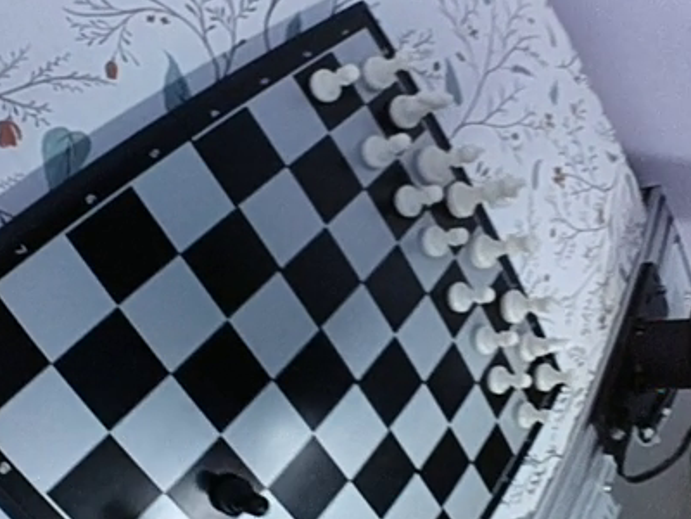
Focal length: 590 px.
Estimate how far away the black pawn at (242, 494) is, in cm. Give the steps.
Real size ≈ 2.0 cm
Opposite edges: (209, 494), (261, 494)
Size in pixels = 261 − 209 = 52 px
Depth = focal length × real size ÷ size in pixels = 590 × 2.0 ÷ 52 = 22.7 cm
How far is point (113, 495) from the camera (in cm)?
19.1
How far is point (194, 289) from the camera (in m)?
0.219
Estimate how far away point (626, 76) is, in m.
0.506
